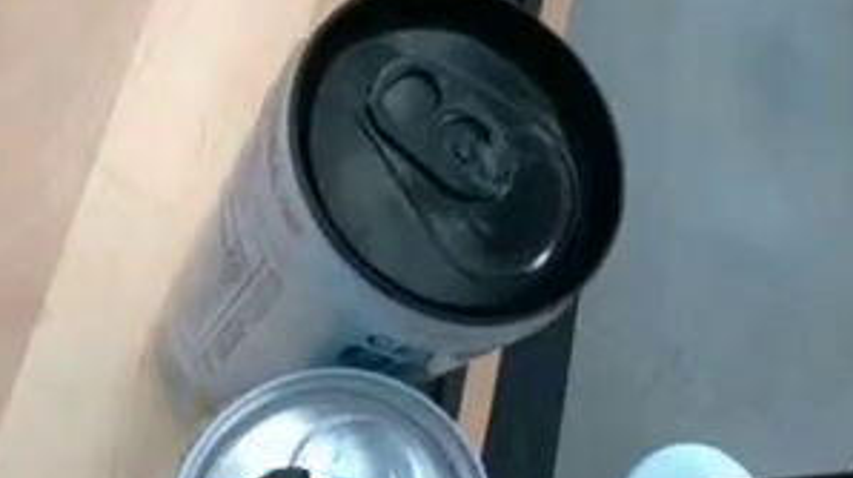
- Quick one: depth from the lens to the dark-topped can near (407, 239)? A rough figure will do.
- 0.13 meters
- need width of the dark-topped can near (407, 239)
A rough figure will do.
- 0.05 meters
